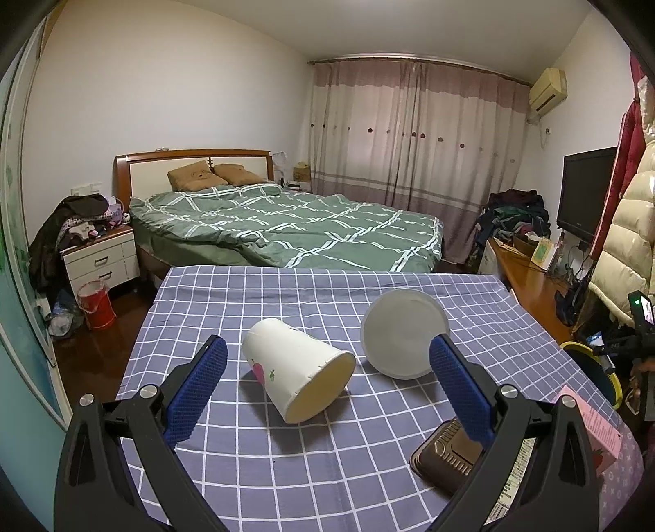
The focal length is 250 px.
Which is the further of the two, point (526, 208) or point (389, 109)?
point (389, 109)

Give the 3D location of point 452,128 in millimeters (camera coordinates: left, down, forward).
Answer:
(-1516, -1678, 2360)

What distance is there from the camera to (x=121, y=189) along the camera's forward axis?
1.419 metres

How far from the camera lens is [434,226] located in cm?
184.5

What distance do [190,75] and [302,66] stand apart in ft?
6.124

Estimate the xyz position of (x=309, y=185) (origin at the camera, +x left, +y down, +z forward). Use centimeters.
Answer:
(21.5, -116.8, 336.0)

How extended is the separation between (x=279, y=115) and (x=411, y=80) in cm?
177.1

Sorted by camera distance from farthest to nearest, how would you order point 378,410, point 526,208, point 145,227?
point 526,208, point 145,227, point 378,410

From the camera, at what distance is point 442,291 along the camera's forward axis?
0.420 m

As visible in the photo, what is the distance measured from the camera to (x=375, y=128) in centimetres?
280.2

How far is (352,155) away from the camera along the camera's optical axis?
3.048 meters

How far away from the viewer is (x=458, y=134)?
2.357 meters

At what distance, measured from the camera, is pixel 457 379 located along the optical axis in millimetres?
77

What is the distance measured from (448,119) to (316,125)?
5.857 feet

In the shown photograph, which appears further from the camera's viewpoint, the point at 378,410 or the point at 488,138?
the point at 488,138

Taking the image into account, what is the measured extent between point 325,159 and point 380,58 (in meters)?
1.687

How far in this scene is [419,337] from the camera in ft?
0.724

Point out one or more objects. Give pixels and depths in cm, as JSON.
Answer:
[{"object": "tipped cup", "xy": [297, 375], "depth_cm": 17.5}]
